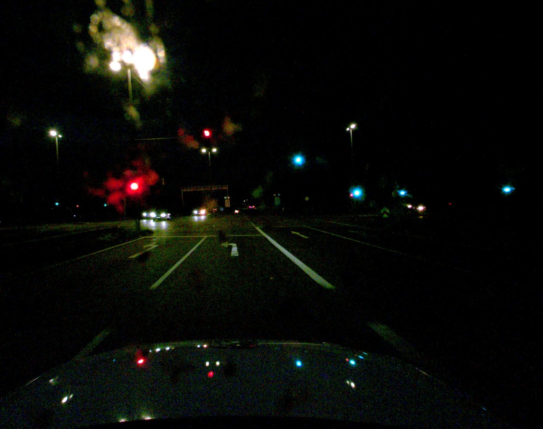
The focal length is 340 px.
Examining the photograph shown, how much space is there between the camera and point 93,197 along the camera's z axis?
62.1 m

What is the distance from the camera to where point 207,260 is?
33.5 ft

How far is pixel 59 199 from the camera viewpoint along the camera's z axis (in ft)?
129

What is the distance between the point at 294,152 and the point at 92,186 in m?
48.7

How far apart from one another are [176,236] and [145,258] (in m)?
8.52

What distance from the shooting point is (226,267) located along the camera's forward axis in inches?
351

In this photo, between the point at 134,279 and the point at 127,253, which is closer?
the point at 134,279

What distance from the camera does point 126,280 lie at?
7293mm

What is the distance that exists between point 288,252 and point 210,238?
6755 millimetres

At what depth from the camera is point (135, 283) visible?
689cm

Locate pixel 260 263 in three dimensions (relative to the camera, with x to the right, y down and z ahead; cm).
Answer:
(-32, 136, 968)

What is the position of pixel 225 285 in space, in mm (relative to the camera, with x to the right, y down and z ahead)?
(-947, 1435, 6927)

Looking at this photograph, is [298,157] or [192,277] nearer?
[192,277]

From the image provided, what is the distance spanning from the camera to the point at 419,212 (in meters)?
45.0

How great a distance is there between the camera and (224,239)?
1717 cm

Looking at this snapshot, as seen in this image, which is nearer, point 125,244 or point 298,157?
point 125,244

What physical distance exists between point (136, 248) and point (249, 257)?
5767 millimetres

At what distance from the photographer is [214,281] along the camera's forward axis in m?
7.22

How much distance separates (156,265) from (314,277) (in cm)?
435

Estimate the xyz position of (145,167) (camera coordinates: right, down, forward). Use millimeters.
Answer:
(-8415, -3085, 21736)

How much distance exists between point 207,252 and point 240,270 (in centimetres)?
393

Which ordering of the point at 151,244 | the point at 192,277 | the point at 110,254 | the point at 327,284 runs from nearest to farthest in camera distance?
the point at 327,284 → the point at 192,277 → the point at 110,254 → the point at 151,244

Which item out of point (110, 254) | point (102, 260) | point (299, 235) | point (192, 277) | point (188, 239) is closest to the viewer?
point (192, 277)
